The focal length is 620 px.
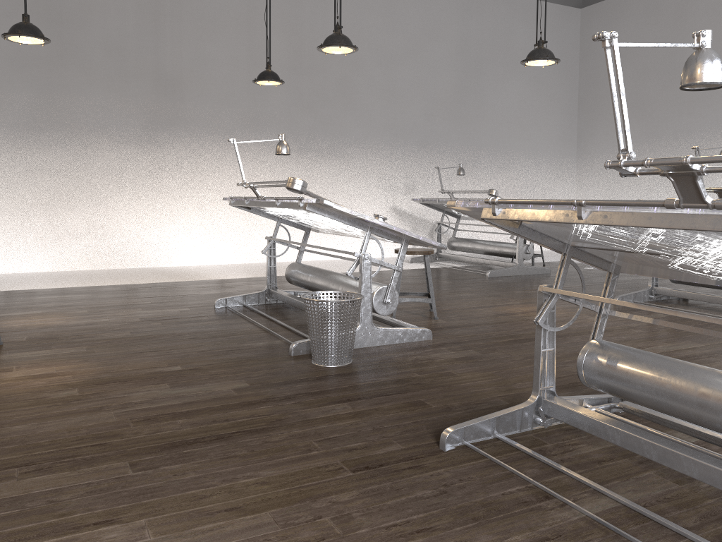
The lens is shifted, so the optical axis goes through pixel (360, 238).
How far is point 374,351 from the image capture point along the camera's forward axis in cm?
374

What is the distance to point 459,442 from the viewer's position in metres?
2.34

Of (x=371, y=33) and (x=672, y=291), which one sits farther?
(x=371, y=33)

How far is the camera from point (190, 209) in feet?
27.2

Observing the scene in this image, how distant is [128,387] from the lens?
9.86 ft

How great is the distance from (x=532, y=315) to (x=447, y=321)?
2.47 ft

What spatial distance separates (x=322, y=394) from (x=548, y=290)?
3.86 feet

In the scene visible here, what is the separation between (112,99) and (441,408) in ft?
21.5

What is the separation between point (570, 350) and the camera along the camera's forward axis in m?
3.82

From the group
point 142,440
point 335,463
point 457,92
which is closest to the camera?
point 335,463

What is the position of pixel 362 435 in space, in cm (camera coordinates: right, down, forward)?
(0, 76, 243)

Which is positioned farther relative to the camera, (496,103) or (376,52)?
(496,103)

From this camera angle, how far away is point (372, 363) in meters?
3.48

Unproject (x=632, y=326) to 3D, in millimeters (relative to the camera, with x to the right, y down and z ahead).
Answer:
(1987, 643, 4565)

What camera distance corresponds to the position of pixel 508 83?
10.6 meters

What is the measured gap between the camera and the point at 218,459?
2187mm

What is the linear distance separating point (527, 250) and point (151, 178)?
4844mm

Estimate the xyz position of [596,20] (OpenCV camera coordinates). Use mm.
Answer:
(4146, -3833, 10977)

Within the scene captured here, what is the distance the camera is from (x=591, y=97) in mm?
11113

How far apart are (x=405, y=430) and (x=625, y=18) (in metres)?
10.1

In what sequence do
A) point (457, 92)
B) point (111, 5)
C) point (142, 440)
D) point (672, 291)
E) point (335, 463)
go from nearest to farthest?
point (335, 463)
point (142, 440)
point (672, 291)
point (111, 5)
point (457, 92)

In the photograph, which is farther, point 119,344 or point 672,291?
point 672,291

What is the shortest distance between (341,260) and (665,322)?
7064 millimetres
